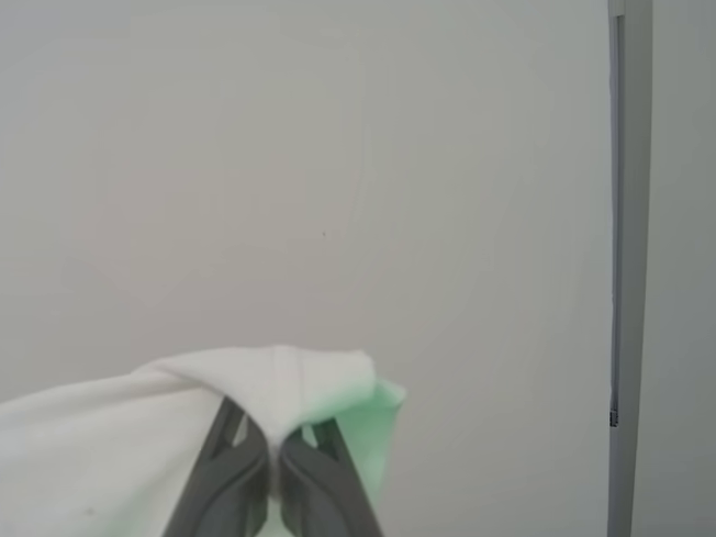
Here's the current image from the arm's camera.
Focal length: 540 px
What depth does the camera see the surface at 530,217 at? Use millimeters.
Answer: Looks like 492 mm.
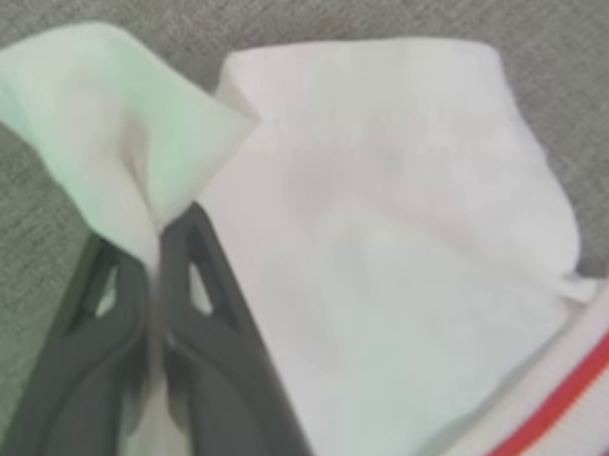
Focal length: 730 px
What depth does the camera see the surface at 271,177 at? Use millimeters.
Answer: Looks like 121 mm.
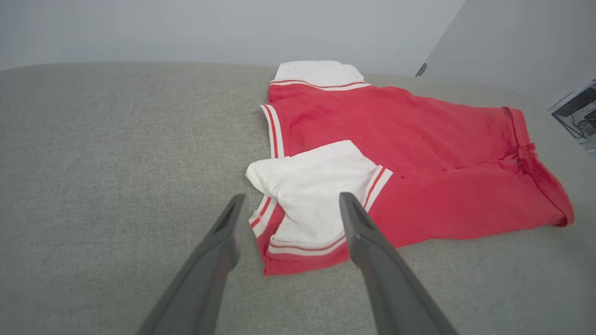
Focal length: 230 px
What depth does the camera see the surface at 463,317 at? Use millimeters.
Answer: Looks like 203 mm.
